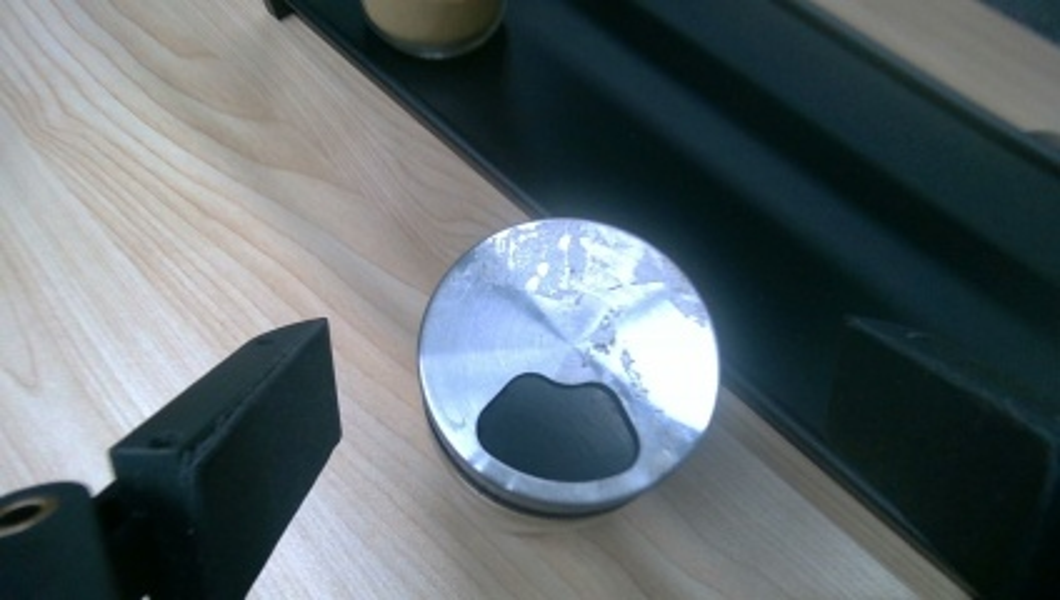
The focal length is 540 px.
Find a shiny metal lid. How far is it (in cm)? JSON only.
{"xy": [568, 348], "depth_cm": 11.6}
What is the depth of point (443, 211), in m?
0.25
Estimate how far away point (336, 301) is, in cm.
23.0
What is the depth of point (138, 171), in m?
0.25
